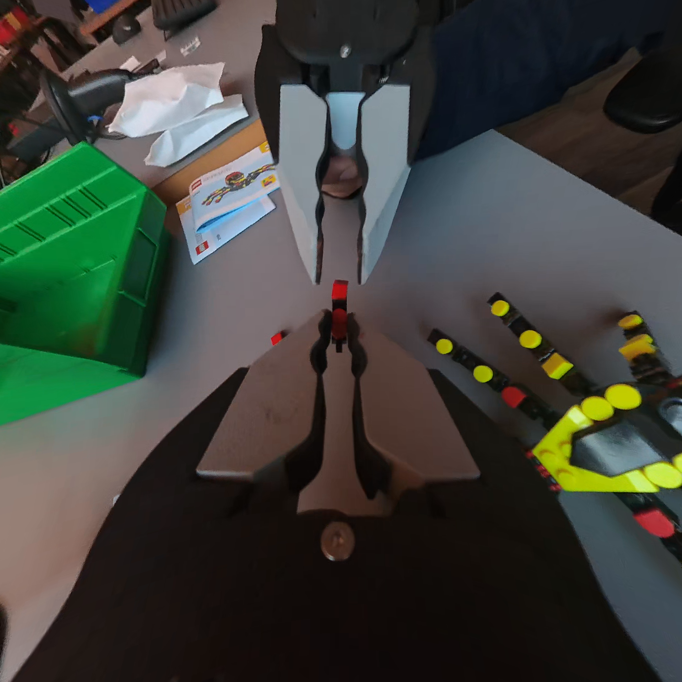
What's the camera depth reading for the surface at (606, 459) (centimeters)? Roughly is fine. approx. 10 centimetres
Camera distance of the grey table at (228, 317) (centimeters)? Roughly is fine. approx. 25 centimetres
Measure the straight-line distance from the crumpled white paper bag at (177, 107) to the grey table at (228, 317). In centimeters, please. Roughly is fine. approx. 25 centimetres
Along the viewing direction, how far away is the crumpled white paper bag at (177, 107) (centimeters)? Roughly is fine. approx. 31 centimetres
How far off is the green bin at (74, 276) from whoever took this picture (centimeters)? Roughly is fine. approx. 37 centimetres
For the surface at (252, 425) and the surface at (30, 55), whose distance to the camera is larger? the surface at (30, 55)
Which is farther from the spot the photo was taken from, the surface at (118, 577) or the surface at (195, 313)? the surface at (195, 313)
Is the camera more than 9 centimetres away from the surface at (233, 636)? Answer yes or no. no
